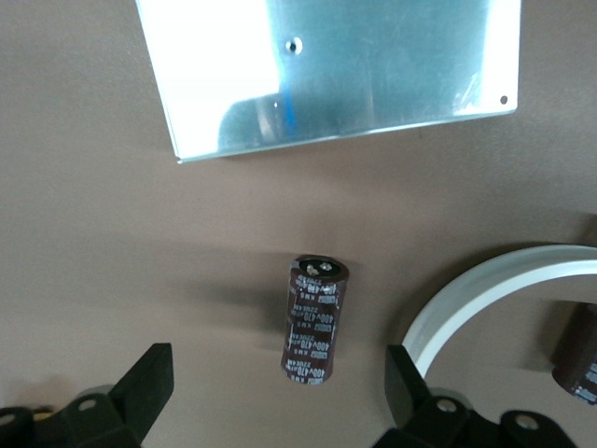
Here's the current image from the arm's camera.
Input: What planar move lines the claw up with the white curved bracket, no forward motion?
Output: right by 108 mm, up by 36 mm
Input: Could you tell me how far to the left or right the dark brown electrolytic capacitor seen at (x=575, y=359) is from the fingers?
Output: right by 160 mm
Input: Along the gripper's forward direction, how far do the fingertips have left to the white curved bracket?
Output: approx. 17 mm
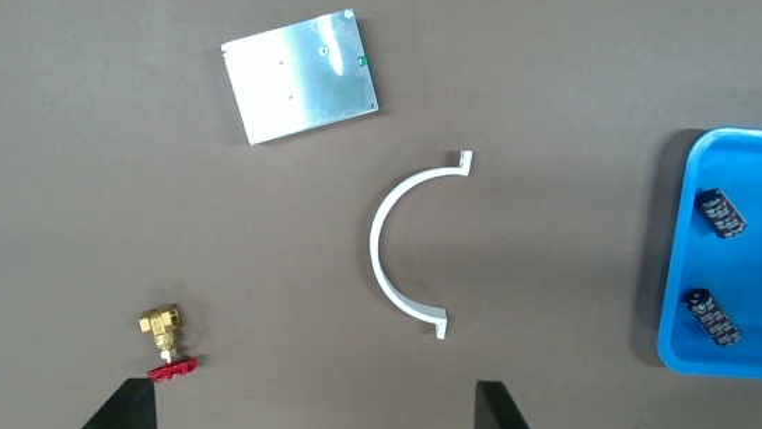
Input: What planar move lines the claw up with the silver metal plate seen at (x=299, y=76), no forward motion?
Output: left by 38 mm, up by 154 mm
Input: Along the gripper's forward direction, how far do the fingertips have left to the silver metal plate?
Output: approx. 371 mm
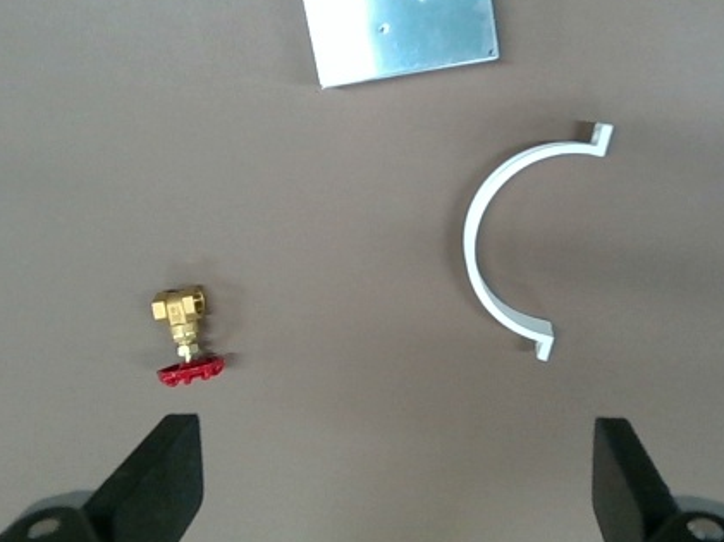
Input: What planar move lines the claw up with the silver metal plate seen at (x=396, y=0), no forward motion?
Output: left by 20 mm, up by 176 mm
Input: Along the gripper's forward direction, how far do the fingertips have left to the silver metal plate?
Output: approx. 322 mm
